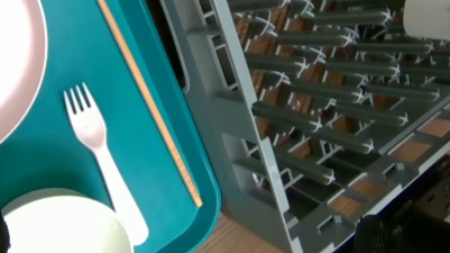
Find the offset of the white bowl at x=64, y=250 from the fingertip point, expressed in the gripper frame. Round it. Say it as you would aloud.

Nine centimetres left, sixteen centimetres down, thirteen centimetres forward.

